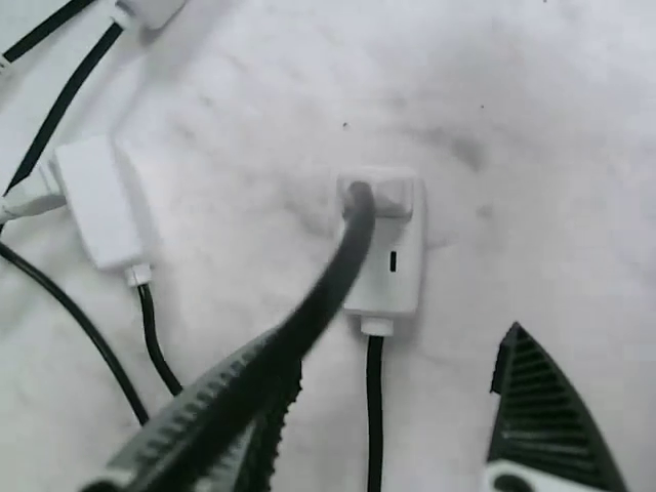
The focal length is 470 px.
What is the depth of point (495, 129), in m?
0.153
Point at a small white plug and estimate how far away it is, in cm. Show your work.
Location: (37, 195)
Opposite edges: (22, 181), (34, 214)
Span in the image = √((34 − 22)² + (214 − 181)²) = 35 px
Actual span ≈ 1.3 cm
Distance = focal length × actual span / span in the image = 470 × 1.3 / 35 = 17.5 cm
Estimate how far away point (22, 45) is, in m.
0.181
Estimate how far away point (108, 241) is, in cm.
17.7
